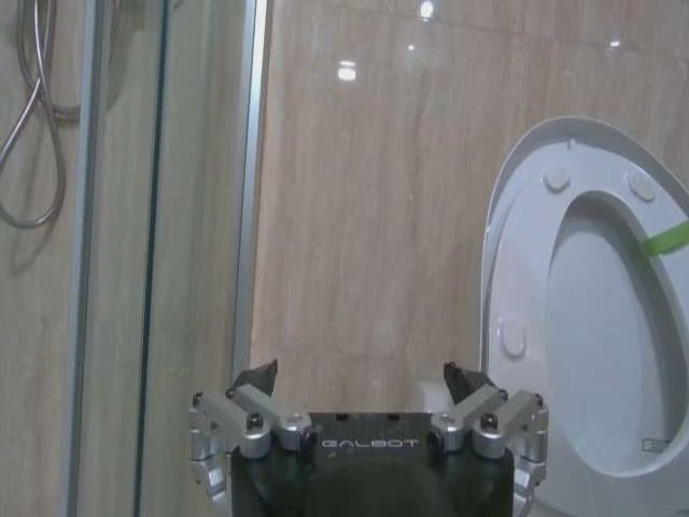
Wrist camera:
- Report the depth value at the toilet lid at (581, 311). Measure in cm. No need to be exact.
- 53 centimeters
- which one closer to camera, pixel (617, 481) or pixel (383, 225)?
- Pixel (617, 481)
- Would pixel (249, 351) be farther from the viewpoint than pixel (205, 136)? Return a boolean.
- True
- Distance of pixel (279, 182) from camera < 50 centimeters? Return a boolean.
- False
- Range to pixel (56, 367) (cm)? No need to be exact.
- 75 centimeters
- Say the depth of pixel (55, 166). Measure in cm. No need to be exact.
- 77 centimeters
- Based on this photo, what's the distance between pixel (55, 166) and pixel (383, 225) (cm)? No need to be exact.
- 74 centimeters
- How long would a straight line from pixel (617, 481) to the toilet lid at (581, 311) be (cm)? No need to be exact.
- 18 centimeters
